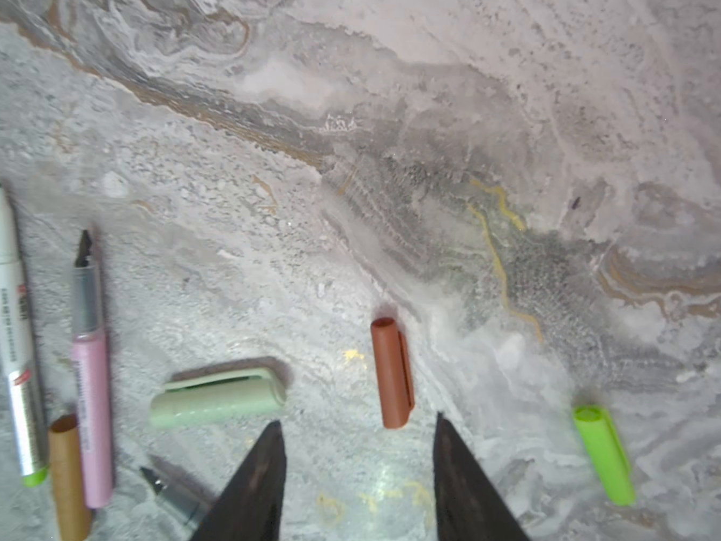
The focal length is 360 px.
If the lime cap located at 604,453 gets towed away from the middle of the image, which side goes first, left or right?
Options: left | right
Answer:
right
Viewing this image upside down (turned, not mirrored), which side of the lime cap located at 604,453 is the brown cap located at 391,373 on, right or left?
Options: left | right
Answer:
right
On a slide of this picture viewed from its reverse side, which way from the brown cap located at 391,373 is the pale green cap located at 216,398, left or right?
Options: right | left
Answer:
right
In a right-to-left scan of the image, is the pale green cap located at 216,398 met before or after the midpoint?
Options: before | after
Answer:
after
